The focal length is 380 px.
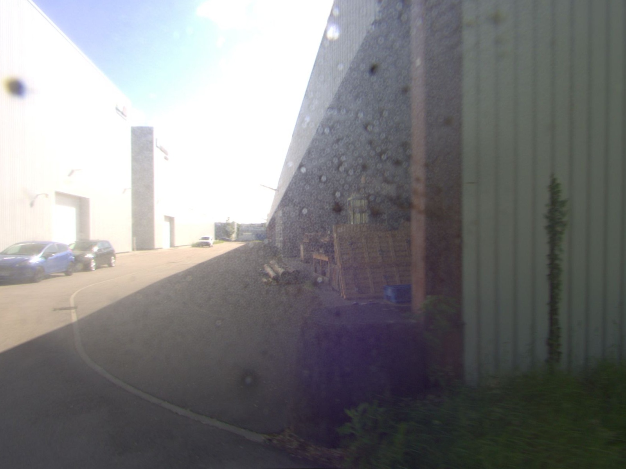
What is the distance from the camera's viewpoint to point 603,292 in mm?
3596

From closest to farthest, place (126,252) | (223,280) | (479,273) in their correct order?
(479,273)
(223,280)
(126,252)

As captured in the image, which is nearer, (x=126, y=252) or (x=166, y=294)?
(x=166, y=294)

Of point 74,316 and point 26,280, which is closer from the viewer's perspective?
point 74,316

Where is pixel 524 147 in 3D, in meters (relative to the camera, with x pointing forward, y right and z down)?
(3.50, 1.90, -0.76)

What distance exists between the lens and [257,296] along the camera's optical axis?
31.2 feet

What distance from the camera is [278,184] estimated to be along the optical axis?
30756 mm

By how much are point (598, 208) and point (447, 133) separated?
1.57m

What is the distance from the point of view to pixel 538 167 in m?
3.55

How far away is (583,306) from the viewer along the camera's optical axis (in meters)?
3.56

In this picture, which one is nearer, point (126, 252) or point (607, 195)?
point (607, 195)

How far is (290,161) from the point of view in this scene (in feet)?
59.6

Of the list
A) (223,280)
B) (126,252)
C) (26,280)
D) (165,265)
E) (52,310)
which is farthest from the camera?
(126,252)

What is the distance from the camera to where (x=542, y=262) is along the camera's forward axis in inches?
138

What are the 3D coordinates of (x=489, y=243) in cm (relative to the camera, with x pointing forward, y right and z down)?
(344, 156, 8)

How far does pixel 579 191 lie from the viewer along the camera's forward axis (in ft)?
11.8

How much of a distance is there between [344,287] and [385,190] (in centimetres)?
389

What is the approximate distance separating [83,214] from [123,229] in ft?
22.6

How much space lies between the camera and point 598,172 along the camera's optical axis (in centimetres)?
360

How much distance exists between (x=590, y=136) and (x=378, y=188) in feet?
25.4

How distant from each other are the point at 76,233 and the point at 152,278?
17621 millimetres

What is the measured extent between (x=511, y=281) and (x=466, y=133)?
4.36 ft

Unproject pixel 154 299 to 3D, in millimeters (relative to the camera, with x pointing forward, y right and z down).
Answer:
(9536, -3982, 1580)
